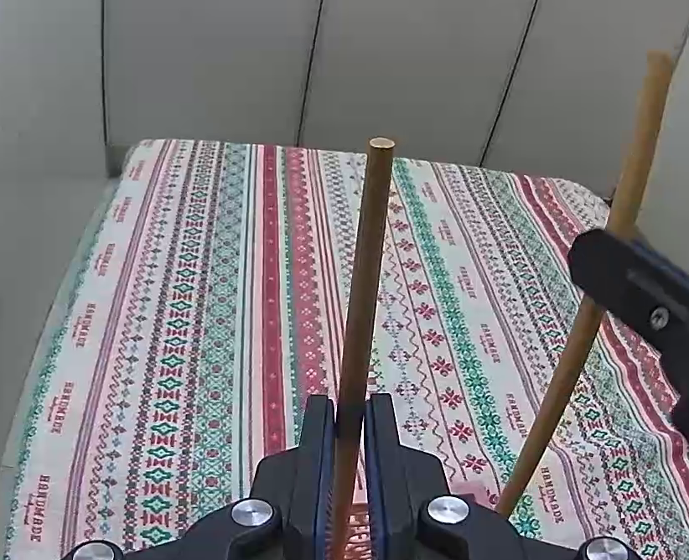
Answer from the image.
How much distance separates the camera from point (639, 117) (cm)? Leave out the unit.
12.5
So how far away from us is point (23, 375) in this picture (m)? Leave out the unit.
0.618
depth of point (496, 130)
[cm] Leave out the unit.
103.5
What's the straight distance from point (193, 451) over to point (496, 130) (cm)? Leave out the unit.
95.5
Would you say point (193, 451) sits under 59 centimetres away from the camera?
yes
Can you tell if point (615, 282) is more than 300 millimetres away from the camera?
no
